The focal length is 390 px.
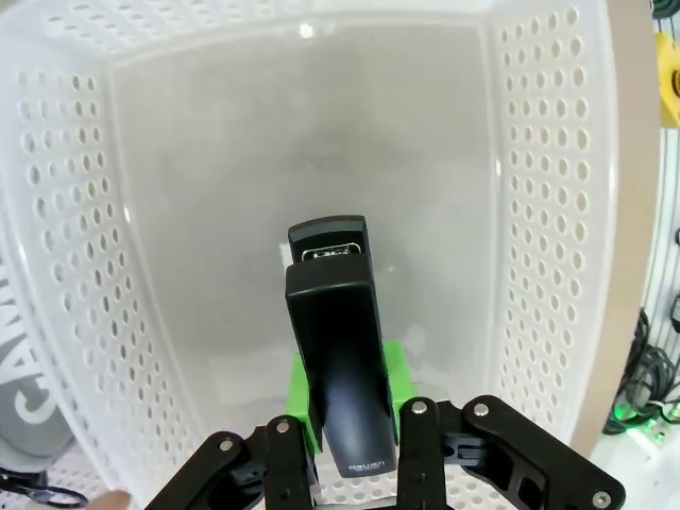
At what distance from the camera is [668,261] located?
376 millimetres

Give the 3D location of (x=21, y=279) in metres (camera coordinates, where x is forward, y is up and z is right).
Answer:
(0.102, -0.007, -0.111)

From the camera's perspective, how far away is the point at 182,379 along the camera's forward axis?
20.1cm

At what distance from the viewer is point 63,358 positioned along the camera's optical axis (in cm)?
11.5

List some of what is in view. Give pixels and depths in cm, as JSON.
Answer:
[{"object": "pouch", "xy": [22, 393], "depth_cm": 15.0}, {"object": "stapler", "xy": [337, 351], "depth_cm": 11.7}]

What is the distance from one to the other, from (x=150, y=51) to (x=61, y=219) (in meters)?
0.085

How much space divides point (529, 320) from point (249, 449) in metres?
0.148

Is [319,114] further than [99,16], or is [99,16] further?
[319,114]

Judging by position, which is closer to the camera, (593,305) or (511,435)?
(511,435)

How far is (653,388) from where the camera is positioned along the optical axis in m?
0.404

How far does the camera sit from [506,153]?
0.172 meters

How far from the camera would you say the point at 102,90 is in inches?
5.67

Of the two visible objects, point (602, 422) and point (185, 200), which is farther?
point (602, 422)

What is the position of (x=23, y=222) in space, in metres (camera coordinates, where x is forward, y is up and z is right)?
(0.100, 0.013, -0.109)

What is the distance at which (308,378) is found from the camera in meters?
0.122

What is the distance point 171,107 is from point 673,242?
555 millimetres

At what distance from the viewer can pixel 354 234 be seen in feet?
0.479

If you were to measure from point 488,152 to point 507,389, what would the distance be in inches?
5.34
